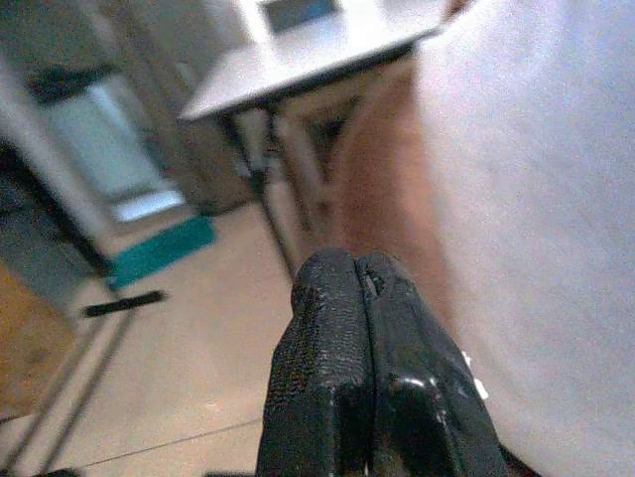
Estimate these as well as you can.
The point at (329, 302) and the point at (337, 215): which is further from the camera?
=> The point at (337, 215)
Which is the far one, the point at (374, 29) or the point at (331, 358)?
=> The point at (374, 29)
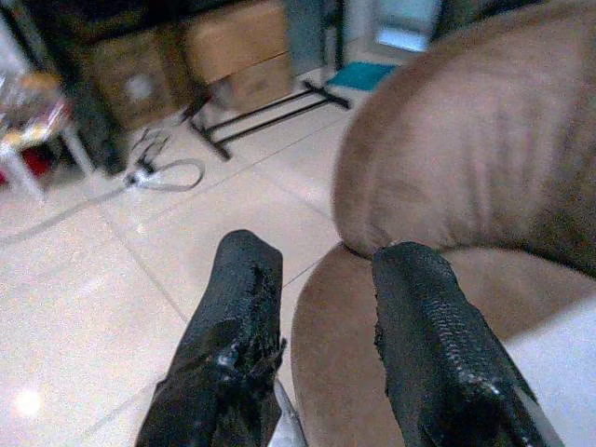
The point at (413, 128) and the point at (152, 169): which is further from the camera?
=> The point at (152, 169)
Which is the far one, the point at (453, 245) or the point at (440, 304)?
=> The point at (453, 245)
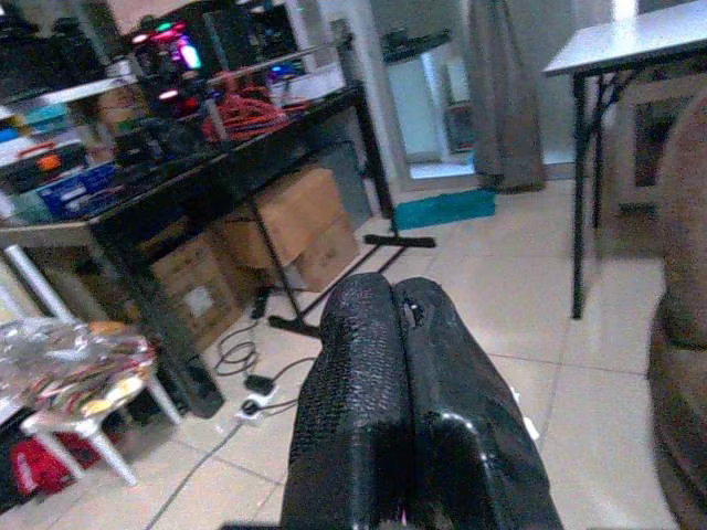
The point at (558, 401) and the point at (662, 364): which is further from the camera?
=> The point at (558, 401)
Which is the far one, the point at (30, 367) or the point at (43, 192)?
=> The point at (43, 192)
